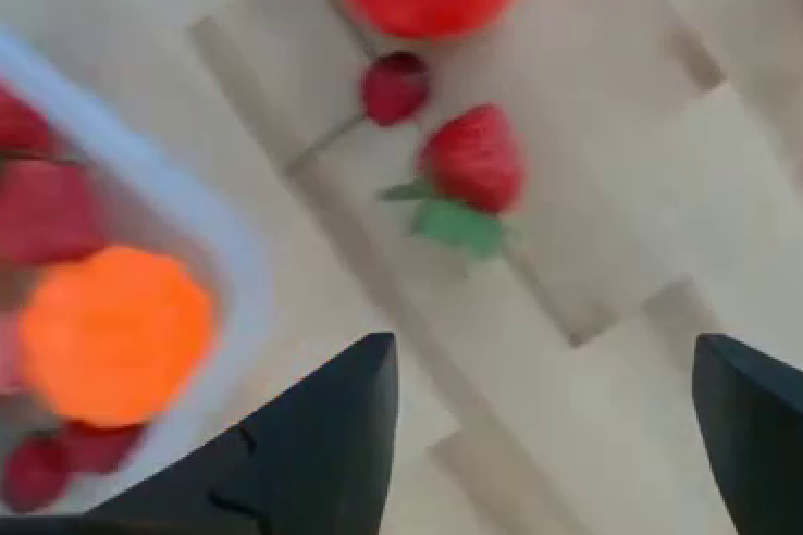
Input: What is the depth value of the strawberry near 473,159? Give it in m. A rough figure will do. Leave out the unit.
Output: 0.20
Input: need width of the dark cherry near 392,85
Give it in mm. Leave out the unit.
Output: 20
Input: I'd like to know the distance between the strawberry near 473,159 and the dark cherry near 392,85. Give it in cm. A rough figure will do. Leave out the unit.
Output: 3
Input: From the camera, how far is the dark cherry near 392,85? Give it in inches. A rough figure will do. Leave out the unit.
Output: 8
